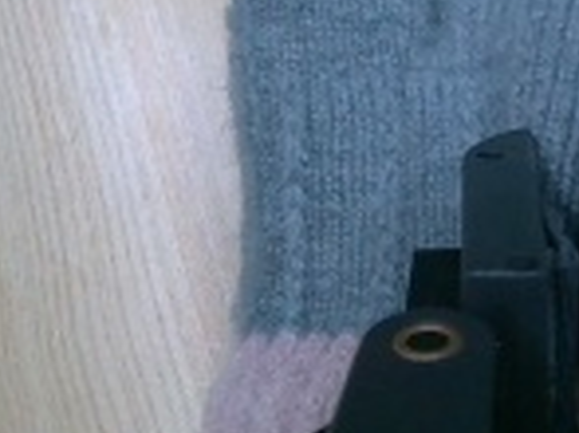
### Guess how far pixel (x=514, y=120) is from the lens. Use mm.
About 123 millimetres.

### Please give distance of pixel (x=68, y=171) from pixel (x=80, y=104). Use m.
About 0.014 metres.

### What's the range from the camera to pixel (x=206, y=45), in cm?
About 17.7 centimetres.

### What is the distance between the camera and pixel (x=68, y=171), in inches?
About 7.0 inches.

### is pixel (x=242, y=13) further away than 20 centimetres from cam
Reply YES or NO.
NO.

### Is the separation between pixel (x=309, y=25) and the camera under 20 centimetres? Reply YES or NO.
YES.

